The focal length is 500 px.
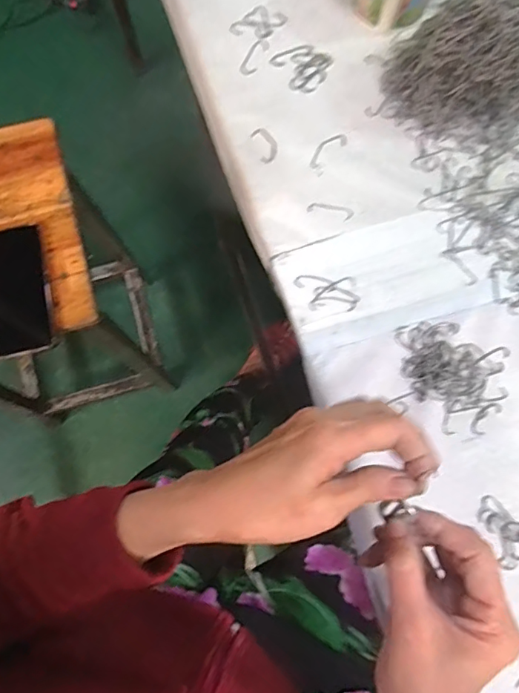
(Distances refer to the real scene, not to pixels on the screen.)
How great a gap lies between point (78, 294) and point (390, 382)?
39.4 centimetres

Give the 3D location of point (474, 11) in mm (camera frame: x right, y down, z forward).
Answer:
(180, -280, 419)

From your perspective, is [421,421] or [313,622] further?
[313,622]

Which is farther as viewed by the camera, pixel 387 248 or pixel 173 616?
pixel 387 248

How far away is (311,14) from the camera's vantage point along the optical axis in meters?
0.54

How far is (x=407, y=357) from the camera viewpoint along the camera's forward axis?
44.9 centimetres

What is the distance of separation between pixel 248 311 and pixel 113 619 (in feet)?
2.88

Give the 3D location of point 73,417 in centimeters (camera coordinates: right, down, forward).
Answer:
(-45.3, 17.2, 121.5)

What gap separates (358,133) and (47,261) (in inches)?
15.94

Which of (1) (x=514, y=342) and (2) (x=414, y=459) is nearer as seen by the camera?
(2) (x=414, y=459)

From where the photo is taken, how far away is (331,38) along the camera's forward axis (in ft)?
1.74

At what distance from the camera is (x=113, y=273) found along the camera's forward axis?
116.2 centimetres

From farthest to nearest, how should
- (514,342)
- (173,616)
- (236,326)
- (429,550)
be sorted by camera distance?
(236,326) > (514,342) > (173,616) > (429,550)

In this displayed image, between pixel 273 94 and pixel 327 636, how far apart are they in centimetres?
53.9

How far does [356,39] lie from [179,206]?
1.00m

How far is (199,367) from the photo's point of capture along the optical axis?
4.080 ft

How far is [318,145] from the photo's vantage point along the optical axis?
49.7 centimetres

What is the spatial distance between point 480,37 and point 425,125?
0.301 ft

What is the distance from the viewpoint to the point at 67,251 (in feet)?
2.09

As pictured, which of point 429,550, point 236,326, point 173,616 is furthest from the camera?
point 236,326

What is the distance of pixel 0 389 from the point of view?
0.92 metres

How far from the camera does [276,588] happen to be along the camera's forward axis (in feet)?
1.66

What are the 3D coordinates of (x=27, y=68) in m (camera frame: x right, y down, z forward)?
(-0.702, -0.838, 1.512)
